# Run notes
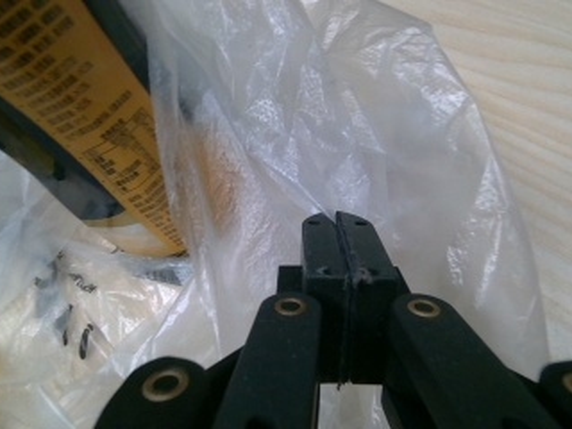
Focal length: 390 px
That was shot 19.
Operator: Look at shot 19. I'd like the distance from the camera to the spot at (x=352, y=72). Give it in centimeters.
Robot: 17.2 cm
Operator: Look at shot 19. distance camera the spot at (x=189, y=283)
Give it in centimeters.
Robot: 13.6 cm
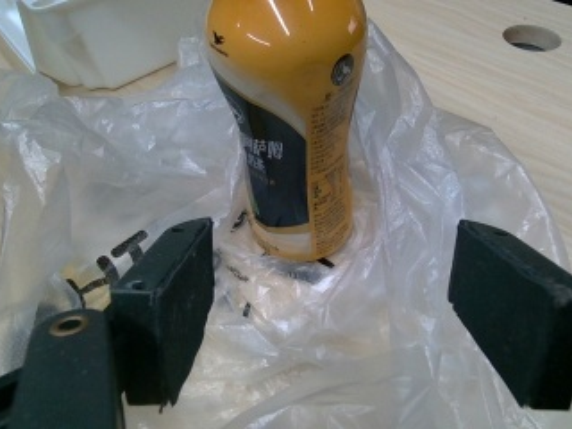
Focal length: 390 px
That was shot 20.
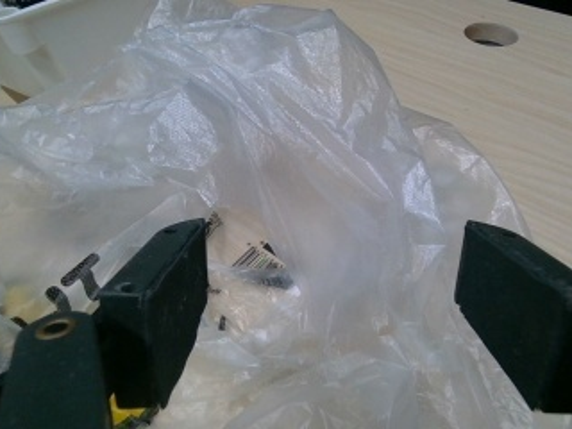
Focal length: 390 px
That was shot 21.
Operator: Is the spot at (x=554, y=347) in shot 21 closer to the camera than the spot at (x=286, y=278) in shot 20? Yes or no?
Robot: yes
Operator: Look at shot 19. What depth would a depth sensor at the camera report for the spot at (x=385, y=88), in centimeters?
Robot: 16.6 cm
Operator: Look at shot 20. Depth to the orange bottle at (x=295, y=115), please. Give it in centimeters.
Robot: 14.2 cm
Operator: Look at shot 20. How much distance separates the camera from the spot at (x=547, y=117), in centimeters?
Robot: 28.1 cm
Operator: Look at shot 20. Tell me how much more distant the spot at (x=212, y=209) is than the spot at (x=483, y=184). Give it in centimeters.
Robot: 4.0 cm
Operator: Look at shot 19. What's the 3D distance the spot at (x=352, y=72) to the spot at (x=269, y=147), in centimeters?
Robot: 5.2 cm
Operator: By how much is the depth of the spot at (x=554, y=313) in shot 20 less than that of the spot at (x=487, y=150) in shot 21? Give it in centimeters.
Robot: 19.9 cm
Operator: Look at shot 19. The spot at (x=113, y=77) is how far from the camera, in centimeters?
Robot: 9.3 cm
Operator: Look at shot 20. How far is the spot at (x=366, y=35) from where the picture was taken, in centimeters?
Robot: 13.5 cm
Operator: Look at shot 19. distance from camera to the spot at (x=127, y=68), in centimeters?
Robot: 9.5 cm
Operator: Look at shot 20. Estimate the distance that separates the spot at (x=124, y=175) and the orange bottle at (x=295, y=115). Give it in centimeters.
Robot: 13.3 cm
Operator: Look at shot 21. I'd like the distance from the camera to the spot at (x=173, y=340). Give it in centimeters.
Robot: 7.8 cm
